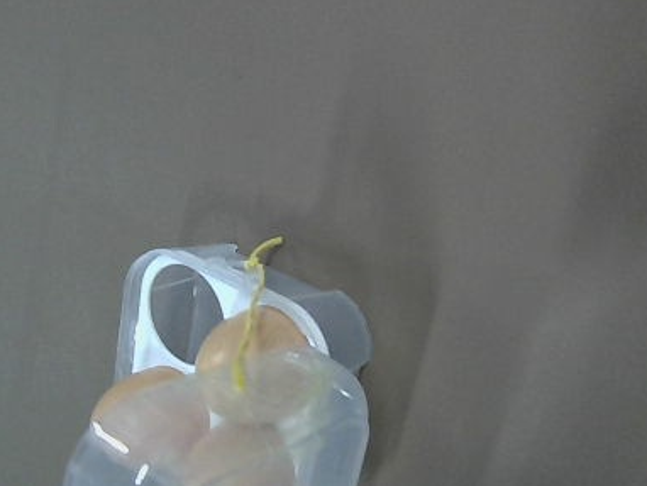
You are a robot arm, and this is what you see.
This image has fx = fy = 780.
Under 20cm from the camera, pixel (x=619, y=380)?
no

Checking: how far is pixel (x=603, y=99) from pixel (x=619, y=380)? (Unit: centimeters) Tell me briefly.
8.8cm or so.

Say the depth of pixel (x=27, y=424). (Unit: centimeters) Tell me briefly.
Around 45.2cm.

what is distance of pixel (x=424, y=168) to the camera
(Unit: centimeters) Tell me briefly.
27.8cm.

